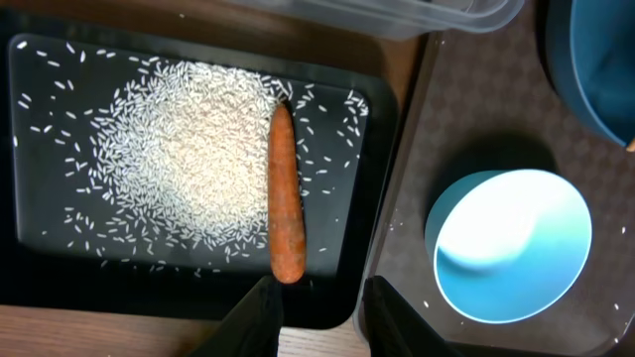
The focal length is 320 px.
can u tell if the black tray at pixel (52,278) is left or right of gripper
Left
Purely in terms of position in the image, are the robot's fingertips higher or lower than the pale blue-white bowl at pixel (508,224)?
Lower
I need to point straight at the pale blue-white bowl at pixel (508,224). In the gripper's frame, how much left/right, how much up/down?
16.0 cm to the right and 8.2 cm down
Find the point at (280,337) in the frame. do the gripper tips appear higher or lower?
Higher
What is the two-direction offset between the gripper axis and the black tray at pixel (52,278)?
20.5 cm to the left and 10.3 cm down
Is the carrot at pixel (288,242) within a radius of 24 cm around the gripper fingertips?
Yes
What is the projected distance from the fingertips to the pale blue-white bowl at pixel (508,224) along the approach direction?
About 15.6 cm
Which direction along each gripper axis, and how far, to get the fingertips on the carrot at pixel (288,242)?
2.3 cm to the left, 7.2 cm down and 11.9 cm forward
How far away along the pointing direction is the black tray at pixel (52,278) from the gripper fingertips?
About 11.4 cm
